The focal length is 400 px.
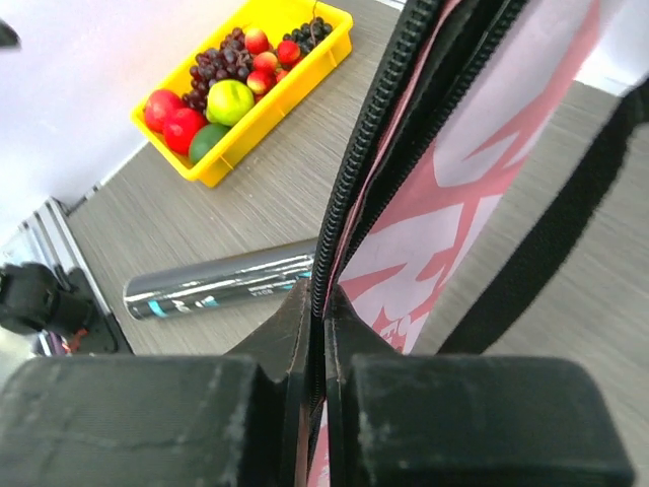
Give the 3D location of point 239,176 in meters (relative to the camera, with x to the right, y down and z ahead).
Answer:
(-0.142, -0.110, 0.655)

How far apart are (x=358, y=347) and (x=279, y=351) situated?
1.7 centimetres

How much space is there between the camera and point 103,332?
60.2 centimetres

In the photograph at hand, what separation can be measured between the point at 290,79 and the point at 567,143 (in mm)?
400

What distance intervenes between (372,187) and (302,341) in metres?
0.04

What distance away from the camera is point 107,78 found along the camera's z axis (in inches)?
28.76

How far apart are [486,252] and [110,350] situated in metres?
0.54

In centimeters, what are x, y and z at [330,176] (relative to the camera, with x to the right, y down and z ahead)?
(0.6, -10.0, 59.2)

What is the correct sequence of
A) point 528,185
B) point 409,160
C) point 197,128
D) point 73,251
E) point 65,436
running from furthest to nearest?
1. point 73,251
2. point 197,128
3. point 528,185
4. point 409,160
5. point 65,436

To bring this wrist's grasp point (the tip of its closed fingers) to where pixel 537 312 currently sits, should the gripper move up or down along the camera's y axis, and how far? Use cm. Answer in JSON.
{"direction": "down", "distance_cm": 5.7}

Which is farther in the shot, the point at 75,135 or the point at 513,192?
the point at 75,135

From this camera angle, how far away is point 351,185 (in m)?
0.09

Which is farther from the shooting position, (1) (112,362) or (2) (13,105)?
(2) (13,105)

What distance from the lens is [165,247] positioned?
0.65 metres

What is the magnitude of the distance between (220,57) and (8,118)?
38.1 centimetres

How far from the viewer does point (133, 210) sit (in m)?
0.71

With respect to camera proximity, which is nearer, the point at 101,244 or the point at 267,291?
the point at 267,291

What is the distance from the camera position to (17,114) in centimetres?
67.8

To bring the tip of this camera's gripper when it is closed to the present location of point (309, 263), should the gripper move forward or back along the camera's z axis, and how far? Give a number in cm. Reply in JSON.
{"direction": "forward", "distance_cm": 32.4}

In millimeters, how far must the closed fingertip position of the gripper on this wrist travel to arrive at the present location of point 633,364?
391

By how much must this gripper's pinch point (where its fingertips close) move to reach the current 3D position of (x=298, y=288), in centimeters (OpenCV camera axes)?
(-0.7, -0.3, -1.4)

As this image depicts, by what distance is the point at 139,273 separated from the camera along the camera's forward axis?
64.2cm

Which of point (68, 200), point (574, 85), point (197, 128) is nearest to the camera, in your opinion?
point (574, 85)

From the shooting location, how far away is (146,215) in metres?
0.69

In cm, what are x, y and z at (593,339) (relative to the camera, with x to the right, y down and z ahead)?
(27.2, 9.8, 39.9)

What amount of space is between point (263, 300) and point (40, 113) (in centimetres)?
54.5

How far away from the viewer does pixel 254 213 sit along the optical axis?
0.61 m
